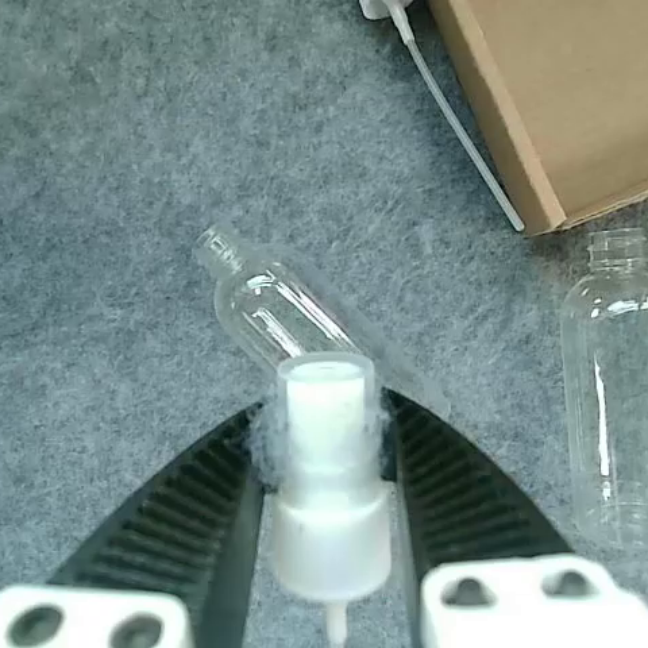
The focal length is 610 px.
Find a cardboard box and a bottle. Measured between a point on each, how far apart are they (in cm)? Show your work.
Cardboard box: pixel (610, 101), depth ≈ 22.7 cm
Bottle: pixel (625, 340), depth ≈ 24.1 cm
Gap across the image ≈ 9.0 cm
Depth gap = 24.1 - 22.7 = 1.4 cm
Total distance = √(gap across the image² + depth gap²) = √(9.0² + 1.4²) = 9.1 cm
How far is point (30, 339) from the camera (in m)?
0.267
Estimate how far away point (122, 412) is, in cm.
26.7
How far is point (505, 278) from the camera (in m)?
0.243
